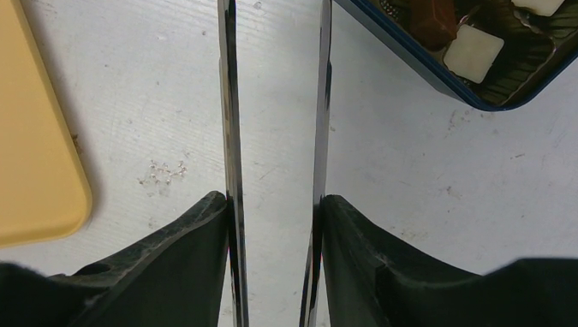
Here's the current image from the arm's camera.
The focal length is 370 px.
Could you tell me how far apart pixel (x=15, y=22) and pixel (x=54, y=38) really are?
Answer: I get 2.5 centimetres.
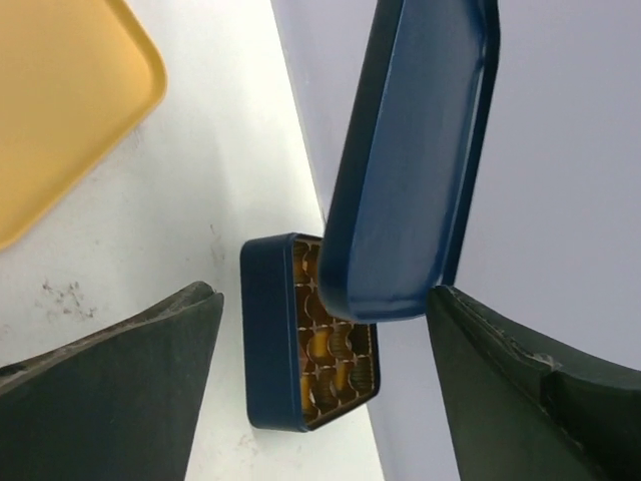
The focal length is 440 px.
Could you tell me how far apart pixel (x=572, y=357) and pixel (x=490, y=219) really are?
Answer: I get 46.3 centimetres.
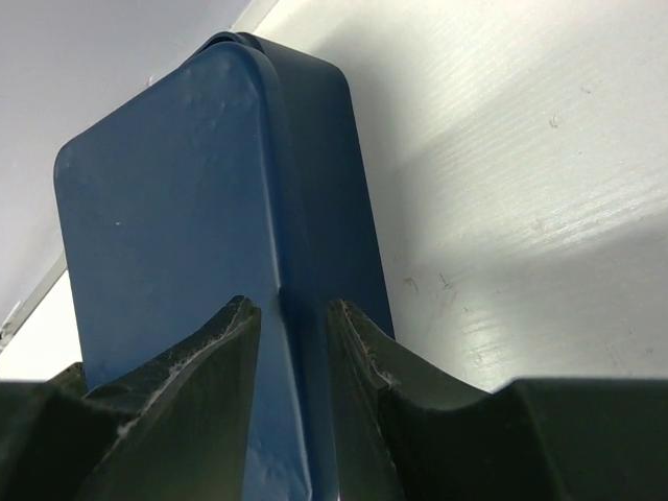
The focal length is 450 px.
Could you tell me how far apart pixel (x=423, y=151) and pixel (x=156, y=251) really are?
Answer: I get 12.5 centimetres.
